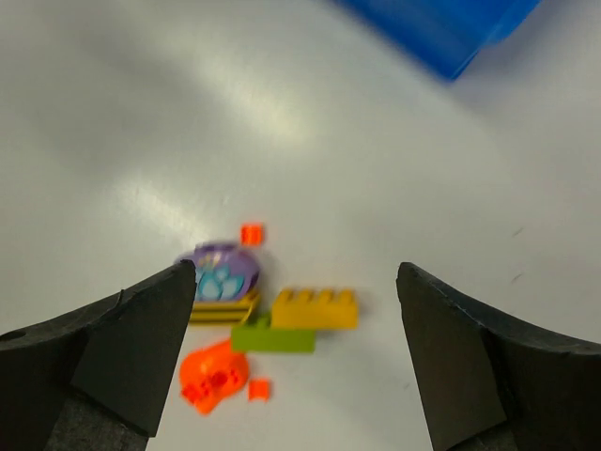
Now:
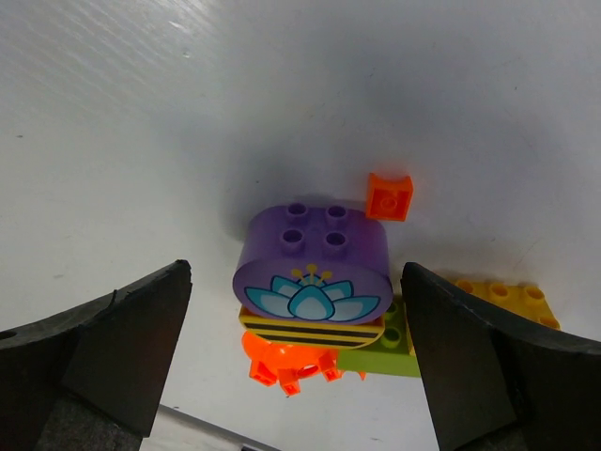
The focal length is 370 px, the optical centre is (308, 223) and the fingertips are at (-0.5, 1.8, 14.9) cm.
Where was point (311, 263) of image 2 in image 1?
[208, 255]
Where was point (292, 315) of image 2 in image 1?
[199, 298]
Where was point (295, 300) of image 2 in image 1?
[200, 284]
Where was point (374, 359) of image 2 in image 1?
[252, 335]
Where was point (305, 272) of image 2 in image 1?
[205, 260]
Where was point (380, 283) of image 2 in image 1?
[243, 265]
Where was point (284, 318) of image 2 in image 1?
[195, 301]
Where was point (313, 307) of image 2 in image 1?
[210, 289]
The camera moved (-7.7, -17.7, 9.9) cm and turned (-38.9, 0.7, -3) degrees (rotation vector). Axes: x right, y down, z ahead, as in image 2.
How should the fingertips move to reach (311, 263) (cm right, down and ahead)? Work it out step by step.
Same point in image 1: (208, 255)
Lens distortion: small
Without the rotation = (208, 255) rotated by (38.9, -0.7, 3) degrees = (187, -34)
Shift in y = -34 - 263 = -297 px
Pixels from centre = -34 - 223 = -257 px
Depth = (focal length * move down - pixels from centre * move ahead) / shift = (370 * (-17.7) - (-257) * 9.9) / (-297) = (-6549 - (-2544.3)) / (-297) = -4004.7 / (-297) = 13.5 cm
Right of the camera = (x - centre x) * depth / focal length = (311 - 308) * 13.5 / 370 = 0.1 cm
Down from the camera = (y - centre y) * depth / focal length = (263 - 223) * 13.5 / 370 = 1.5 cm
From the fingertips = (right, down, depth) - fingertips = (0.1, 1.5, 13.5) - (-0.5, 1.8, 14.9) = (0.6, -0.3, -1.4) cm
Between the fingers? maybe
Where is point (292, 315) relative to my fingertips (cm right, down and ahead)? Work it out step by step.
Same point in image 1: (199, 298)
Lens distortion: small
Without the rotation = (199, 298) rotated by (38.9, -0.7, 3) degrees = (185, 24)
Shift in y = 24 - 315 = -291 px
Pixels from centre = 24 - 223 = -199 px
Depth = (focal length * move down - pixels from centre * move ahead) / shift = (370 * (-17.7) - (-199) * 9.9) / (-291) = (-6549 - (-1970.1)) / (-291) = -4578.9 / (-291) = 15.7 cm
Right of the camera = (x - centre x) * depth / focal length = (292 - 308) * 15.7 / 370 = -0.7 cm
Down from the camera = (y - centre y) * depth / focal length = (315 - 223) * 15.7 / 370 = 3.9 cm
From the fingertips = (right, down, depth) - fingertips = (-0.7, 3.9, 15.7) - (-0.5, 1.8, 14.9) = (-0.2, 2.1, 0.8) cm
Between the fingers? no
